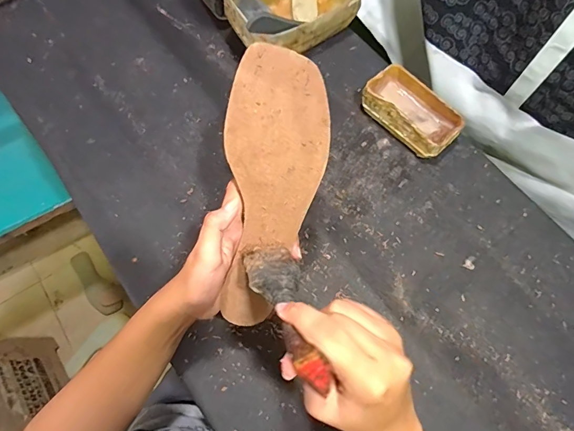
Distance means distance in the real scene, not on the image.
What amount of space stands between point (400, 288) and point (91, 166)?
16.63 inches

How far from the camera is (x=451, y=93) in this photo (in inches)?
27.09

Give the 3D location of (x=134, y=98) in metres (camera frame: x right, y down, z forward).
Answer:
(-0.211, -0.162, 0.554)

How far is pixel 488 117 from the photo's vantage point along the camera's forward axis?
0.67 metres

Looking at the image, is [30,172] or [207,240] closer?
[207,240]

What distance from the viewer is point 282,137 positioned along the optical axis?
0.33 m

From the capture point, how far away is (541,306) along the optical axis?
18.45 inches

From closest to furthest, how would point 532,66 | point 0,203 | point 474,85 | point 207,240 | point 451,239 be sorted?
point 207,240, point 451,239, point 532,66, point 474,85, point 0,203

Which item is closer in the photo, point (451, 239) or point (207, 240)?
point (207, 240)

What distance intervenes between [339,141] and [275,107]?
24.4 centimetres

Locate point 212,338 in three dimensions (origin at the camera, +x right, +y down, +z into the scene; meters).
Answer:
(-0.082, 0.135, 0.441)

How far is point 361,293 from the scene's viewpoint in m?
0.47

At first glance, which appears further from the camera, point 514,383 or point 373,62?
point 373,62

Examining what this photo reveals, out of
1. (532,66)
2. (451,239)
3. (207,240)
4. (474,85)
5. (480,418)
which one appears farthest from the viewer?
(474,85)

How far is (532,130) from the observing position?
627 mm

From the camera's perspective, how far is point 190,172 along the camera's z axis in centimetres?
52.0

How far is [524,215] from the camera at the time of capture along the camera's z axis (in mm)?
503

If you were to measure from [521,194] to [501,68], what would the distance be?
0.705ft

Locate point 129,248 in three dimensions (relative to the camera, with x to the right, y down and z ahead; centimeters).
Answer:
(-18.6, 3.9, 47.4)

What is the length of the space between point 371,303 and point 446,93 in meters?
0.43

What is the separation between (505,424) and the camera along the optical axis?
43.2 cm

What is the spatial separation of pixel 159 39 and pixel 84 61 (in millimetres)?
108

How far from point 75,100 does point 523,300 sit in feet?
2.06
